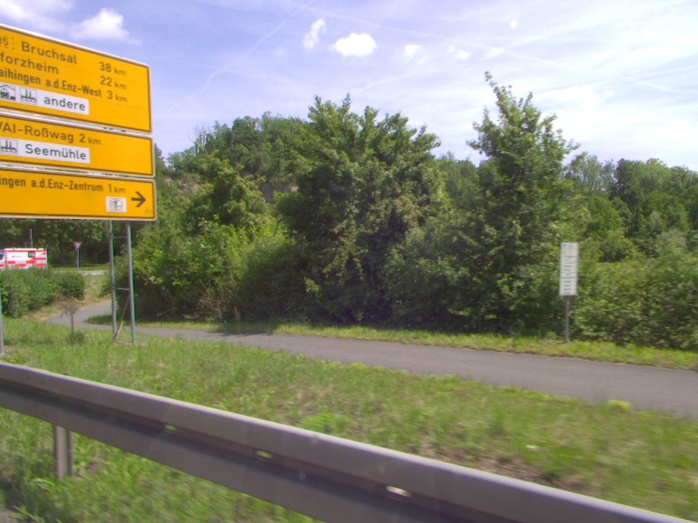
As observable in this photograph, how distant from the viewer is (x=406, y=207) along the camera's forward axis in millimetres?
12506

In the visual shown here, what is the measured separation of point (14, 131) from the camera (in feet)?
26.3

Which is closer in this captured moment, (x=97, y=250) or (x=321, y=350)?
(x=321, y=350)

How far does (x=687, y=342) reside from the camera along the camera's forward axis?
800cm

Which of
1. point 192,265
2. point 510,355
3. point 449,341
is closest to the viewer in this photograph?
point 510,355

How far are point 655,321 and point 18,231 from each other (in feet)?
229

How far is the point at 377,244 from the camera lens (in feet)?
46.0

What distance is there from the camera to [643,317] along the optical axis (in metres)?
8.91

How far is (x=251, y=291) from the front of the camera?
17.1 meters

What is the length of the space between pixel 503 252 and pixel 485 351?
3.02m

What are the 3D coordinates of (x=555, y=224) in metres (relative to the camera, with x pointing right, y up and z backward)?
(4.72, 0.81, -10.68)

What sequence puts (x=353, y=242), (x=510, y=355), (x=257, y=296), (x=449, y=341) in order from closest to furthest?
1. (x=510, y=355)
2. (x=449, y=341)
3. (x=353, y=242)
4. (x=257, y=296)

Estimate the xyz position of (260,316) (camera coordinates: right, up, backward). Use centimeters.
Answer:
(-288, -175, -1620)

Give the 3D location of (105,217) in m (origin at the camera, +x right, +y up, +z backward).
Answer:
(-4.33, 0.76, -9.01)

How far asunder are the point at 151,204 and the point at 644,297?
10.1 m

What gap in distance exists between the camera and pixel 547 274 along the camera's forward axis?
32.3ft

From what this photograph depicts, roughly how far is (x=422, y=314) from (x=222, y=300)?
27.7 ft

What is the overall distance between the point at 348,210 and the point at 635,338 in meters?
8.37

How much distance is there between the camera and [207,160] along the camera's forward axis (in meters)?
22.0

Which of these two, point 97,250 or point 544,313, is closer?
point 544,313

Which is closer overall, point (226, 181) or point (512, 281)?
point (512, 281)

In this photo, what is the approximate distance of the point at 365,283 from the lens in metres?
13.2

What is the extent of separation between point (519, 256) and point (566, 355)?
3231 mm
